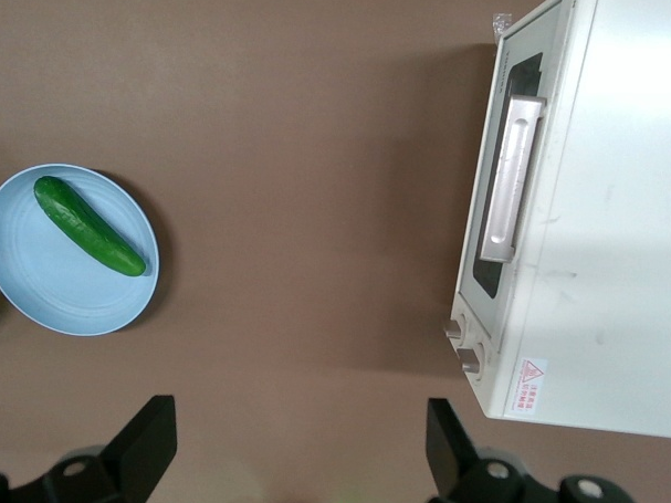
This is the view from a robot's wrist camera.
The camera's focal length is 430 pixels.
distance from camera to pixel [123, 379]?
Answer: about 61.1 centimeters
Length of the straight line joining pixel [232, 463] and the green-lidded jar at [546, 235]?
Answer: not found
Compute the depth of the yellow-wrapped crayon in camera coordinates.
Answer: no yellow-wrapped crayon in this image
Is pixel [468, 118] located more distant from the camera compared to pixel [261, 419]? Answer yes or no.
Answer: no
